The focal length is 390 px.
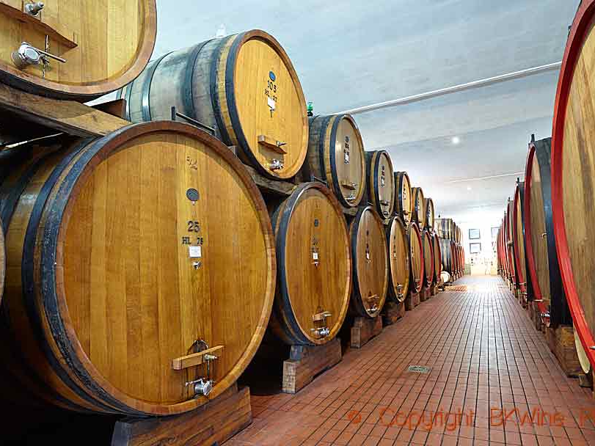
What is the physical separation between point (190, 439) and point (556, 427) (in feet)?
6.21

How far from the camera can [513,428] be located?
2.05 m

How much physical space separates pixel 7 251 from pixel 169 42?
4394 millimetres

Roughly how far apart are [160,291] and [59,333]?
458 mm

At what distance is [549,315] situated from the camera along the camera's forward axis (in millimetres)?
2974

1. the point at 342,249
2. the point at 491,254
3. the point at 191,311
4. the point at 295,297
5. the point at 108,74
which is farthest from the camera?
the point at 491,254

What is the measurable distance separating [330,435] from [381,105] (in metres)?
6.03

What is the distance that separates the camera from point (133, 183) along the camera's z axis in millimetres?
1682

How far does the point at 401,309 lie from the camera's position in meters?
5.94

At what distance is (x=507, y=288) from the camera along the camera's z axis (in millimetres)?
10340

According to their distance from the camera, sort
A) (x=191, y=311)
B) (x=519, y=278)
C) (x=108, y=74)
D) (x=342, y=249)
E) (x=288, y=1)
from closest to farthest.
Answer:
(x=108, y=74), (x=191, y=311), (x=342, y=249), (x=288, y=1), (x=519, y=278)

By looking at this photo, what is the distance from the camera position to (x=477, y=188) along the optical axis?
53.2ft

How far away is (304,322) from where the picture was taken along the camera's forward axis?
2.90 metres

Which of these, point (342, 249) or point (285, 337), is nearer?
point (285, 337)

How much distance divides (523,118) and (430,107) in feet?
7.09

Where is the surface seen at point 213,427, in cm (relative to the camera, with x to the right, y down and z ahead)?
(-42, 104, 203)

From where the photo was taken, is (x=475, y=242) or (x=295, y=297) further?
(x=475, y=242)

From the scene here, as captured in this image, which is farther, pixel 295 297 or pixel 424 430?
pixel 295 297

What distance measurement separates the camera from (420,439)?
2.00 meters

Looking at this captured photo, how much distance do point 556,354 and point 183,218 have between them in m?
3.16

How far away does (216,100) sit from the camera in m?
2.41

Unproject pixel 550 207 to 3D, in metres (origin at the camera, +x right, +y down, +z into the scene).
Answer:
(1.73, -0.11, 2.58)

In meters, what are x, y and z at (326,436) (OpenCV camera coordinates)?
(0.16, 1.13, 2.08)
